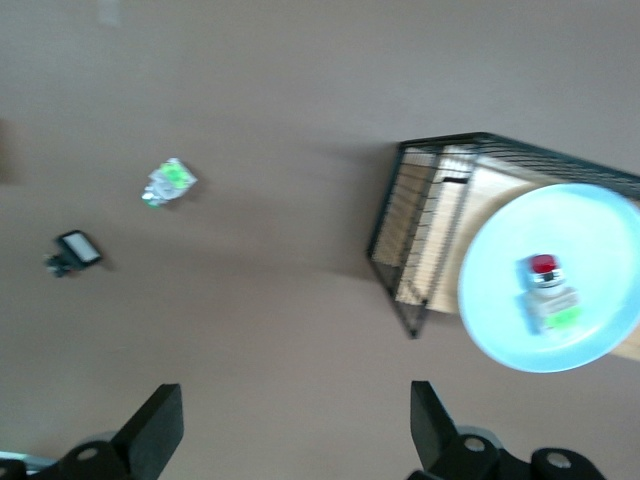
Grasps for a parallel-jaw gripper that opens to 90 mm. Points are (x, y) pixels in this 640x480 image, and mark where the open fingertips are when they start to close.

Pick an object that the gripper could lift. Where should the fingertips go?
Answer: [[504, 301], [587, 274]]

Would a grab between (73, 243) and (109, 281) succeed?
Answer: No

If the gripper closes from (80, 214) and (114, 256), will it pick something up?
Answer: No

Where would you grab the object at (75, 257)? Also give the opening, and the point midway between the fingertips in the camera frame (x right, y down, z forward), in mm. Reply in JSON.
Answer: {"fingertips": [[59, 232], [96, 271]], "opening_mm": 68, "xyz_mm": [-328, 10, 514]}

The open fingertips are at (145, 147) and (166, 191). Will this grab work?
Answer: No

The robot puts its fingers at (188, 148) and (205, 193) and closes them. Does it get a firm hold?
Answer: No

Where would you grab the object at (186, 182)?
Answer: [[153, 167], [186, 203]]

